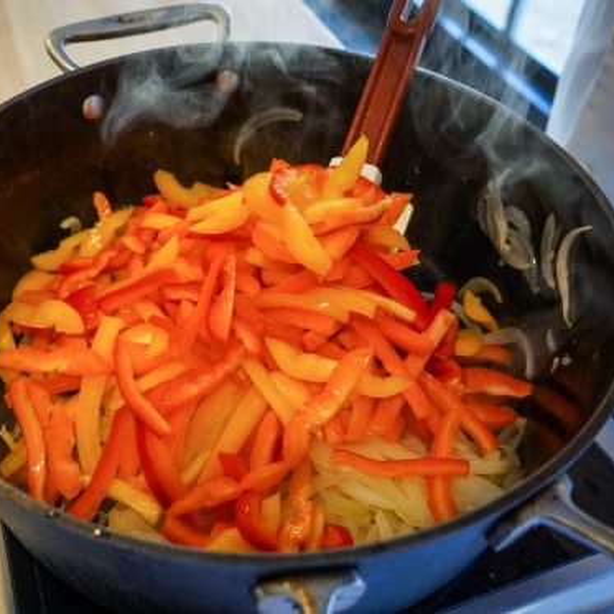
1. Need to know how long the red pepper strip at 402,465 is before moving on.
2.2 inches.
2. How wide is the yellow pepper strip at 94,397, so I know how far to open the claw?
0.4 inches.
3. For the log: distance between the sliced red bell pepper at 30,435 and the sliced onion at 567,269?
9.8 inches.
